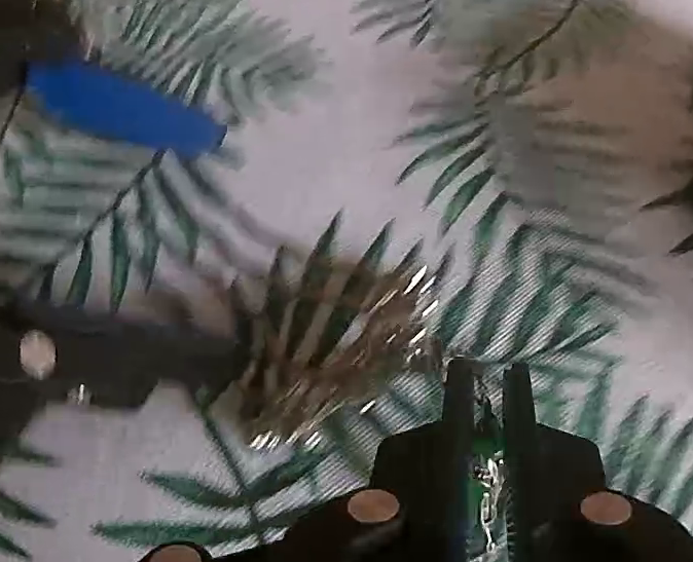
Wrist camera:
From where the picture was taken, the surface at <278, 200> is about 190 millimetres away.
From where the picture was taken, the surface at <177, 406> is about 153 millimetres away.
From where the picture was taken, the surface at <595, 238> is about 180 millimetres away.
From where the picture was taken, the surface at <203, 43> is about 239 millimetres away.
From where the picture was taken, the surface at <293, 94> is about 219 millimetres away.
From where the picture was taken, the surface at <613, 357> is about 157 millimetres away.
